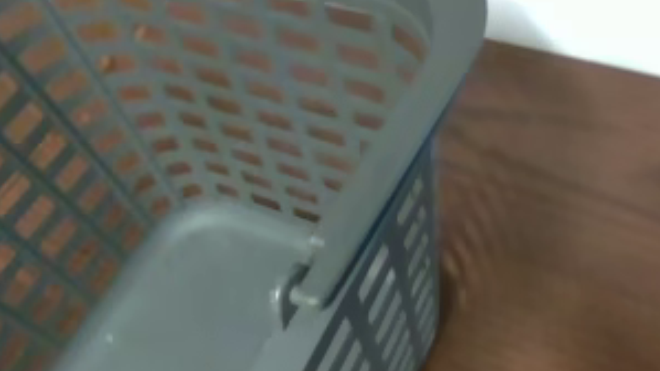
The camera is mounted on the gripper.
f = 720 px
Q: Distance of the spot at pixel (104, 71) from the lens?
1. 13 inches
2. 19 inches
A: 2. 19 inches
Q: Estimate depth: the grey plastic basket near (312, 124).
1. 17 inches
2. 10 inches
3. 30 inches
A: 1. 17 inches
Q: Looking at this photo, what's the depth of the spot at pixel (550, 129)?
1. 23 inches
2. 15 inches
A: 1. 23 inches
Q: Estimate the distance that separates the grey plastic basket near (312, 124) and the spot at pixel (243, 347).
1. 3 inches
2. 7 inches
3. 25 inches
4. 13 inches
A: 2. 7 inches
